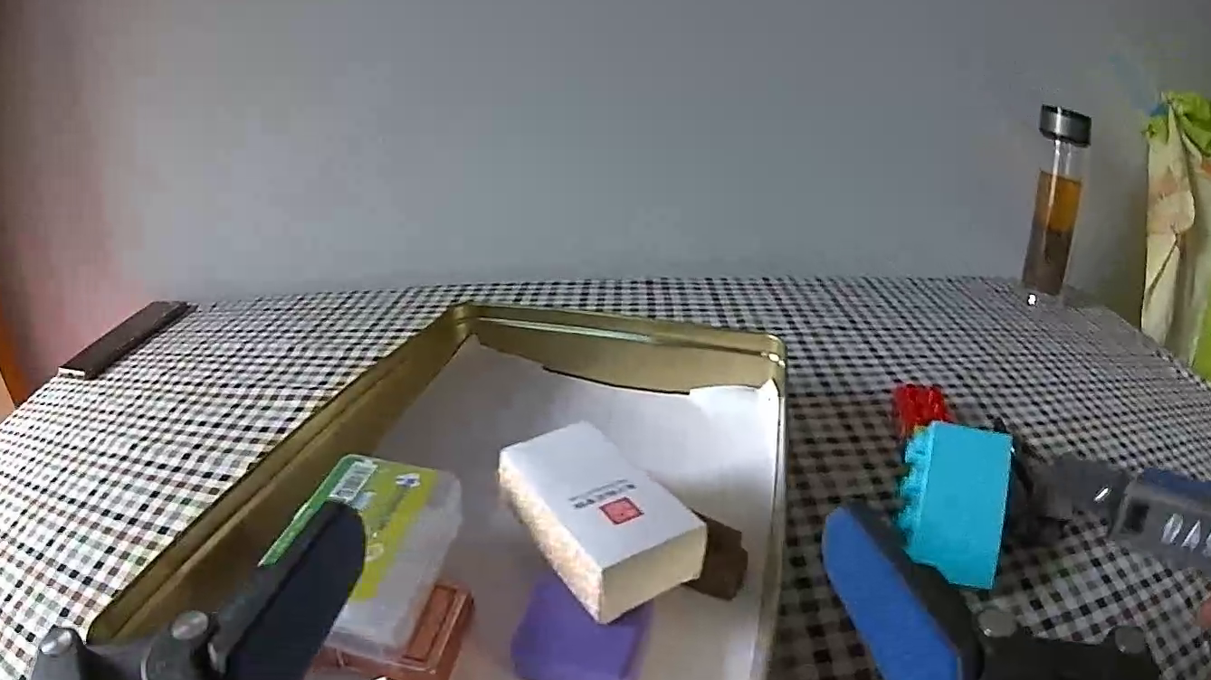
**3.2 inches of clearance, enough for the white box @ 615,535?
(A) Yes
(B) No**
A

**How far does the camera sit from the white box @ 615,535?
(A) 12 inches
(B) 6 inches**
B

